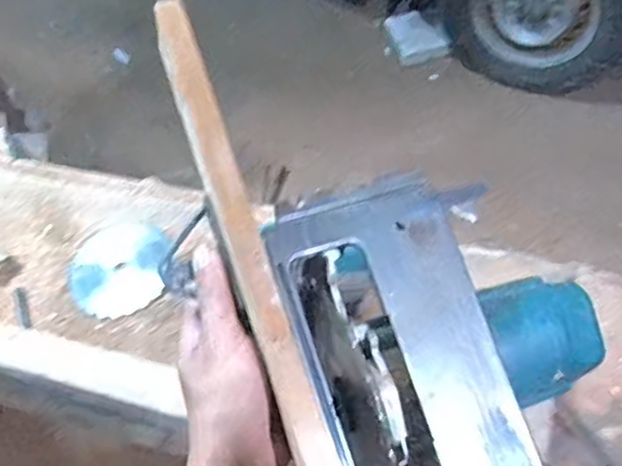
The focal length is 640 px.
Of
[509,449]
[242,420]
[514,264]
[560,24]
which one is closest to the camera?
[242,420]

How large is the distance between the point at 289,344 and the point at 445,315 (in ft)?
0.399

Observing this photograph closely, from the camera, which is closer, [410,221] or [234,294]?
[234,294]

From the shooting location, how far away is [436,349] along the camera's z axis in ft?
1.368

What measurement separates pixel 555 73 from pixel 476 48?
0.913 feet

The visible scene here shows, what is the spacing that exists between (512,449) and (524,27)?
6.655 feet

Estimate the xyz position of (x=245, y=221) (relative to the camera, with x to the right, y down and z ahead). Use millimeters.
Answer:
(-38, -6, 365)

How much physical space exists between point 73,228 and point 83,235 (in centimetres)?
2.3

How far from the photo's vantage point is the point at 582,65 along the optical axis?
2.228m

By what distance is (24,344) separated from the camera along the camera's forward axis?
0.792 m

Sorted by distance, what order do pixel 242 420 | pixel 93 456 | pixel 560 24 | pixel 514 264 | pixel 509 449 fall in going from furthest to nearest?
pixel 560 24, pixel 93 456, pixel 514 264, pixel 509 449, pixel 242 420

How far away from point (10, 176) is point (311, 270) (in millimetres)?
824

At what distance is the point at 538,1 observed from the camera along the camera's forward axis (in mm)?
2102

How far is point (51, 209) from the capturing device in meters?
1.052

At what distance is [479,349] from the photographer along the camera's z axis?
0.421 metres

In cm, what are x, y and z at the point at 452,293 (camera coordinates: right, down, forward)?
(9.3, 4.1, 42.8)

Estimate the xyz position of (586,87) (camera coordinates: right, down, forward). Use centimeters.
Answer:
(93.7, -49.1, 228.9)

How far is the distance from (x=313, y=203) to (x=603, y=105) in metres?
2.162

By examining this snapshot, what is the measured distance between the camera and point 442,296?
0.426 meters

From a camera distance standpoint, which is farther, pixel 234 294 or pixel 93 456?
pixel 93 456

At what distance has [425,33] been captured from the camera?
235.1 cm

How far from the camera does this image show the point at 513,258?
3.135 feet

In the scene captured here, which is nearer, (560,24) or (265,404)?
(265,404)
